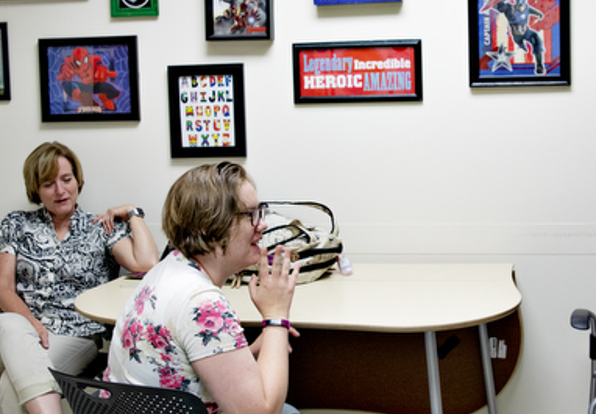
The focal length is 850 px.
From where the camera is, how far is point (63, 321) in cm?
325

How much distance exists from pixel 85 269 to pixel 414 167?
1278 mm

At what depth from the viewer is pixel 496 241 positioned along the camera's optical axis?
3131 millimetres

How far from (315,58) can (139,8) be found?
730mm

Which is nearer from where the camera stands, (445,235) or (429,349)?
(429,349)

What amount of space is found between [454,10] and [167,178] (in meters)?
1.32

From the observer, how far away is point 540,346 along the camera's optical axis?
10.3 feet

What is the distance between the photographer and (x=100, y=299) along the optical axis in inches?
117

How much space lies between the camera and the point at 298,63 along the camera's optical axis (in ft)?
10.7

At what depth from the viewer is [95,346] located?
3280 millimetres

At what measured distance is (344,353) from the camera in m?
3.34

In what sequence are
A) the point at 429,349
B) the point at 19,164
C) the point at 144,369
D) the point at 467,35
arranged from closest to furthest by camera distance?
1. the point at 144,369
2. the point at 429,349
3. the point at 467,35
4. the point at 19,164

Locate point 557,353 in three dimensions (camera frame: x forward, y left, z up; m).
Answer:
(3.13, -0.98, -0.56)

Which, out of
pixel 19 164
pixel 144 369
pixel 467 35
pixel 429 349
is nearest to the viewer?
pixel 144 369

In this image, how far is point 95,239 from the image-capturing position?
11.0ft

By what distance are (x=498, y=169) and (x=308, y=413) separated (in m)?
1.21

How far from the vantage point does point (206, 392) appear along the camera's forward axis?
2020 millimetres

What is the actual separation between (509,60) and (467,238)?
69cm

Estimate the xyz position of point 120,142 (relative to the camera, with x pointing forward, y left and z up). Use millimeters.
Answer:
(3515, 692, 259)

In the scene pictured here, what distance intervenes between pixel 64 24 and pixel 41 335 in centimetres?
123

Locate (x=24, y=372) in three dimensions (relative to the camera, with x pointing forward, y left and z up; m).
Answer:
(2.93, 0.87, -0.53)

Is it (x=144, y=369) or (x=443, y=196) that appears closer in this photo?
(x=144, y=369)
